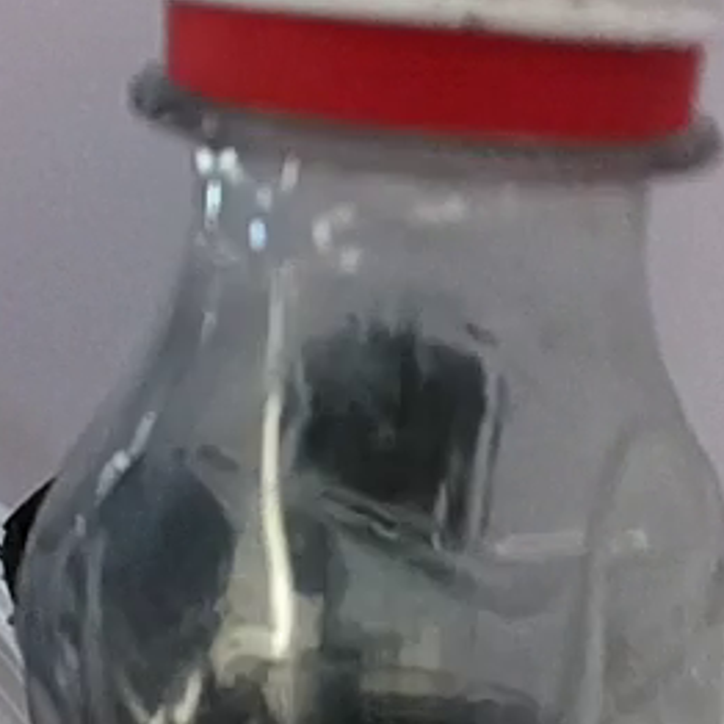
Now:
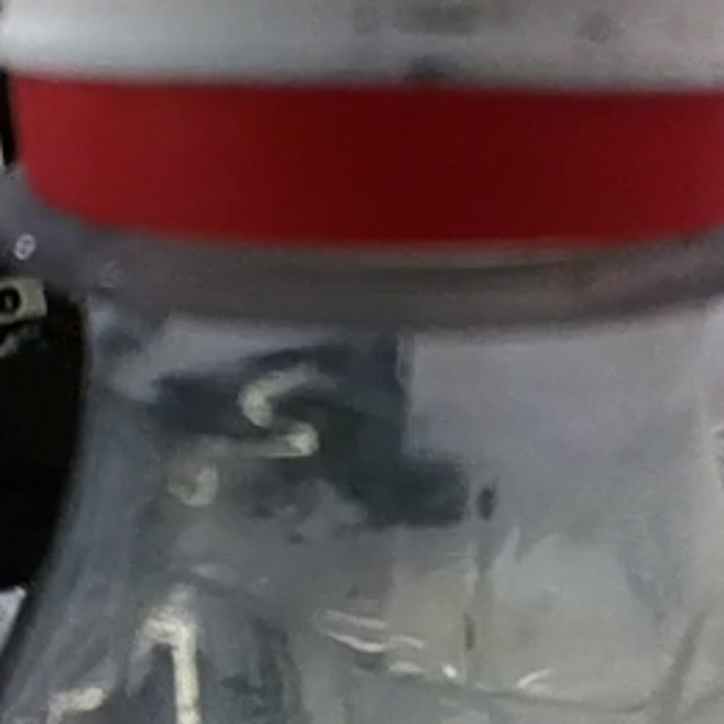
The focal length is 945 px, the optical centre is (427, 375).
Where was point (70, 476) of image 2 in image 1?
moved
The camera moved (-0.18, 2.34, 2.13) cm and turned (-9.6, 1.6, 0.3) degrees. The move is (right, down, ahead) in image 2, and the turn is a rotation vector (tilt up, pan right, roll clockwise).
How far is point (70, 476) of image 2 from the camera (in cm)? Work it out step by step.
Match in image 1: it moved, so can't triangulate
Estimated depth ≈ 18.8 cm
